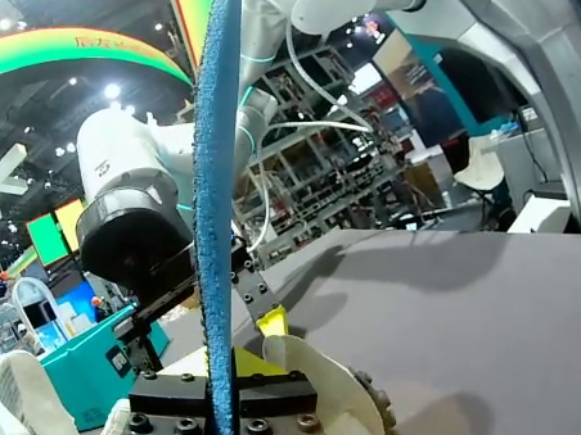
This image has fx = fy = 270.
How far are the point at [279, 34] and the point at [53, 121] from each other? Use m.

6.12

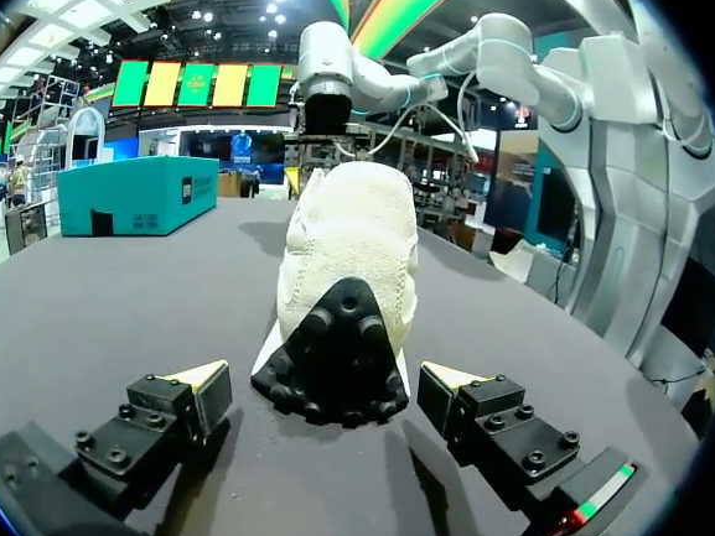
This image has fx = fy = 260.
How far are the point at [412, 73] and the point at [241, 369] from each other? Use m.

0.87

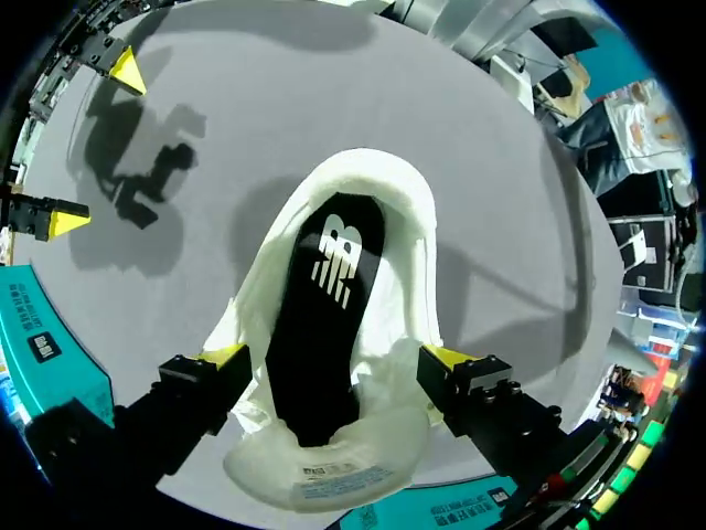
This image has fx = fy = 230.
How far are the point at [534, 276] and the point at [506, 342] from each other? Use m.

0.09

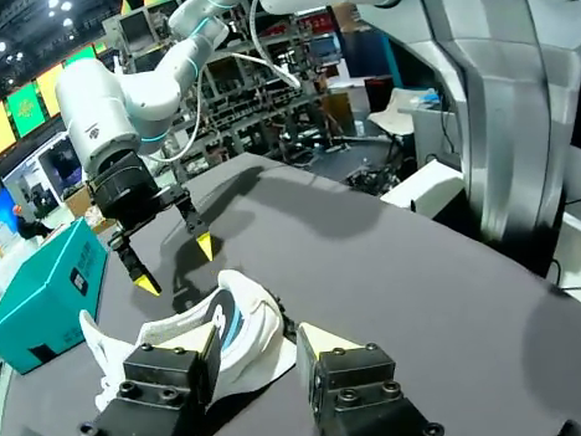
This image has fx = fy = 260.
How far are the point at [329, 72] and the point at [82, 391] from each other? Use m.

5.85

